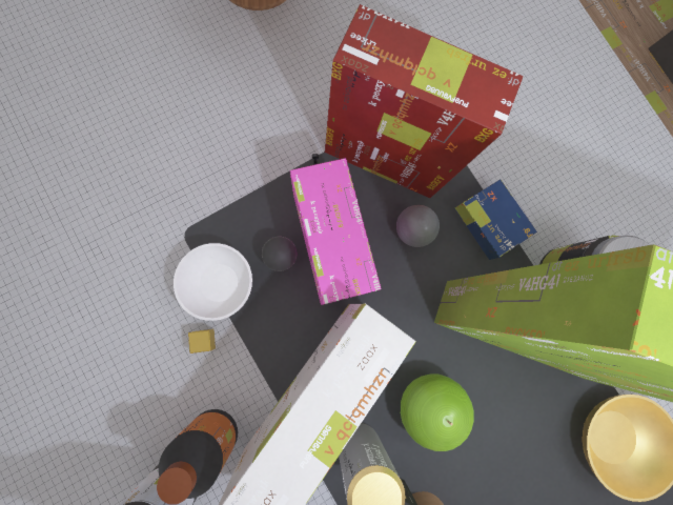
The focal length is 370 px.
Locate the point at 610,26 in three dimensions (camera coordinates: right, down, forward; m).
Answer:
(1.037, -0.854, 1.416)

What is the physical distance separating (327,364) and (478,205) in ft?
0.981

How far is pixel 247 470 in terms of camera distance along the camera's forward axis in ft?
1.022

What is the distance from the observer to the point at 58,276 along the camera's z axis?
18.52 inches

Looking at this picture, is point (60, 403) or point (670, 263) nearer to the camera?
point (670, 263)

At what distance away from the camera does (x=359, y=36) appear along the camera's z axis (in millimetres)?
326

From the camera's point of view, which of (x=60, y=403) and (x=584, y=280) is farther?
(x=60, y=403)

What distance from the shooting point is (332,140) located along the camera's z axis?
47.0cm

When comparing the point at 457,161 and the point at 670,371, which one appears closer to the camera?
the point at 670,371

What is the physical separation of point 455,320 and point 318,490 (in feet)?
0.877

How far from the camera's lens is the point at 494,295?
1.165ft

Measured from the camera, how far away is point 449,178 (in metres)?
0.438

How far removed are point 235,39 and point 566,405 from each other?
0.674 meters

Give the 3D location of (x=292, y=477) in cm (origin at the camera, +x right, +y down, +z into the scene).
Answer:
(-3.7, 18.8, 31.3)

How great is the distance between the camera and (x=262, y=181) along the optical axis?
1.658 feet

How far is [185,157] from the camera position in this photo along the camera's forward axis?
19.80 inches
